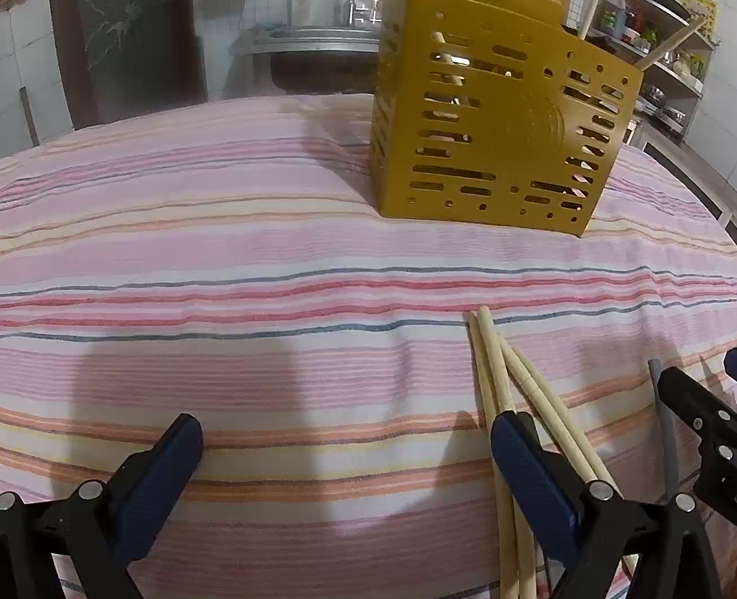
Operator: How far back from the lens is the point at <176, 231>? Measure in centimeters. Round it. Spell it out.
Robot: Seventeen centimetres
Operator: How far back from the lens is the point at <277, 166>? Measure in centimeters. Round it. Spell it out.
Robot: Twenty-two centimetres
Operator: How far back from the lens is the point at <332, 106>? Measure in centimeters. Round it. Spell it out.
Robot: Thirty-one centimetres
Operator: How far back from the lens is the point at <421, 514>? Measure in centimeters. Round it. Spell it out.
Robot: Ten centimetres
Operator: How far back from the lens is the point at <442, 276>? Measure in centimeters. Round it. Spell it out.
Robot: Seventeen centimetres
Operator: How far back from the lens is the point at <140, 150>? Measure in centimeters. Round it. Spell it out.
Robot: Twenty-three centimetres
